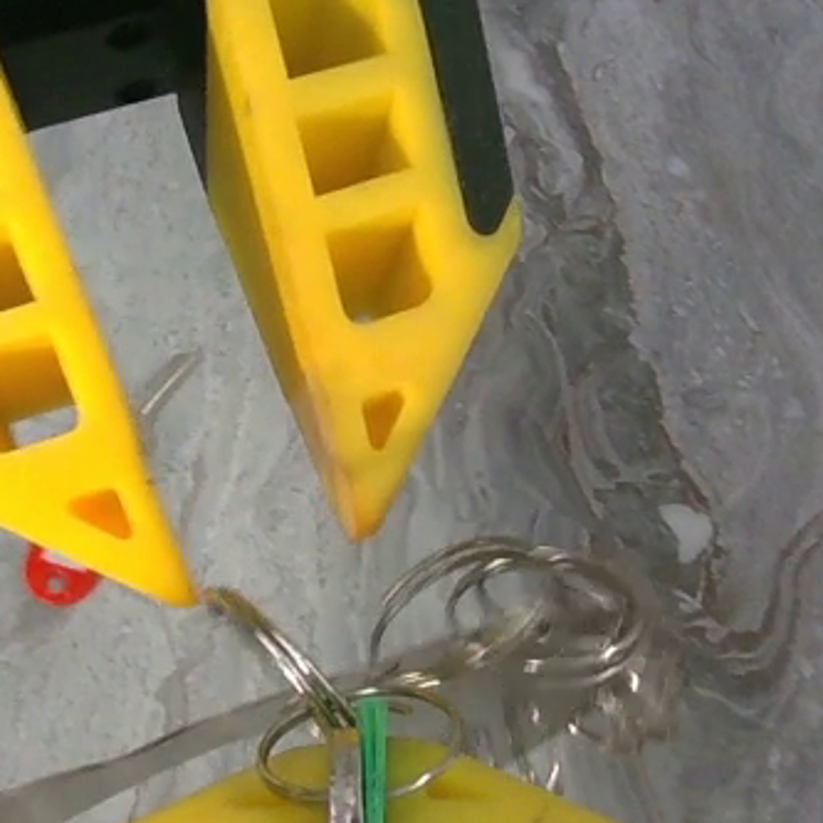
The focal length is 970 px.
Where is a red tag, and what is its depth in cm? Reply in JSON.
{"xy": [58, 584], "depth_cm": 28.7}
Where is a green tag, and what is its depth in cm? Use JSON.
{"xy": [371, 764], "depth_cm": 8.3}
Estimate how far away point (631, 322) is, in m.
0.375
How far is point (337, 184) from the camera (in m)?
0.106
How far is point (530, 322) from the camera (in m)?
0.367
